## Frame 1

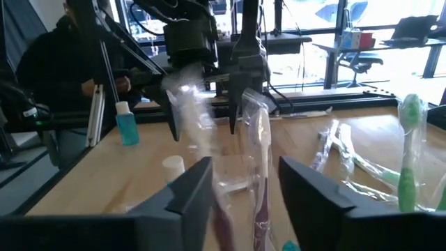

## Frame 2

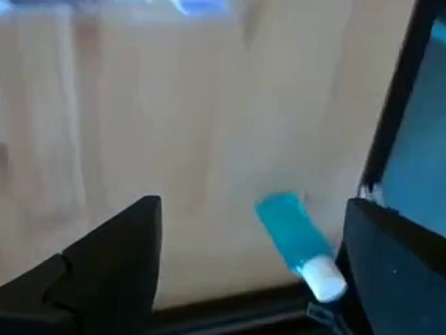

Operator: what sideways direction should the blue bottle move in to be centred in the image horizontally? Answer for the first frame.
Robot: right
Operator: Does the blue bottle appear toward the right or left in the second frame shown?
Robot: right
